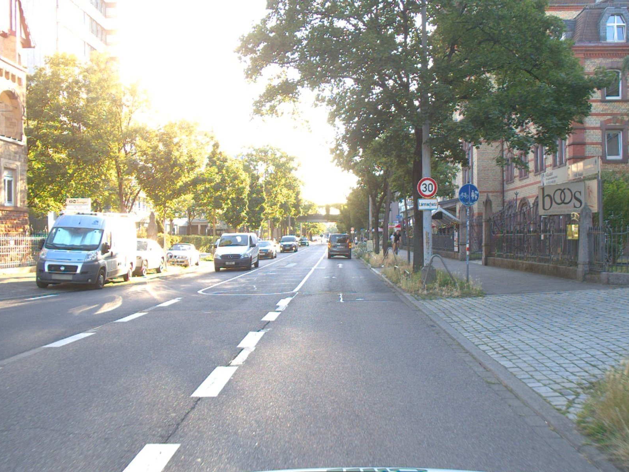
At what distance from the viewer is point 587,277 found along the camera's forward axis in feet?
56.1

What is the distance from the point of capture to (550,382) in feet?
21.3

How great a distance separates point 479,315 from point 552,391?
5.46 m

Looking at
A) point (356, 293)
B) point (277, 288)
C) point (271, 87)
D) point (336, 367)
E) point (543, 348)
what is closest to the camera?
point (336, 367)

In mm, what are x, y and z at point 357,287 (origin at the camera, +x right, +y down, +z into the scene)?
(1343, 1530, 19611)

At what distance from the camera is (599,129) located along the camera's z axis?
3335cm

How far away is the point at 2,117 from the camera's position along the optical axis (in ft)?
123

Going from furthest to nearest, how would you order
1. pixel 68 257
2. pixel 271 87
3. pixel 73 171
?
pixel 73 171 → pixel 271 87 → pixel 68 257

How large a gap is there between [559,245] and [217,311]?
37.6 ft

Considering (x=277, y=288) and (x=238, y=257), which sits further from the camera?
(x=238, y=257)

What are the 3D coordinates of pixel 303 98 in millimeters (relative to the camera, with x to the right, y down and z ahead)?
(-430, -5251, 25399)

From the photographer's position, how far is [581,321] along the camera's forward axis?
10005mm

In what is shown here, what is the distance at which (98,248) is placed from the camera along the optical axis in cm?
2185

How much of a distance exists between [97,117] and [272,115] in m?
29.6

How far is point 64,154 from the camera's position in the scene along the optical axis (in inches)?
1806

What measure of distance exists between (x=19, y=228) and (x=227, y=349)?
30.3m

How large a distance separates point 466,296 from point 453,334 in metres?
5.59

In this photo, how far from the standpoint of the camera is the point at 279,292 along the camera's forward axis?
59.2 feet

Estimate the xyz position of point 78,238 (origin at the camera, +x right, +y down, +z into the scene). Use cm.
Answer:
(-803, 9, 2203)

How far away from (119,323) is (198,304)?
328 centimetres

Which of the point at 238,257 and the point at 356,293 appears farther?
the point at 238,257

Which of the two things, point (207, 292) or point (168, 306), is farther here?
point (207, 292)

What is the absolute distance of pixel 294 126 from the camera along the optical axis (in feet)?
84.8
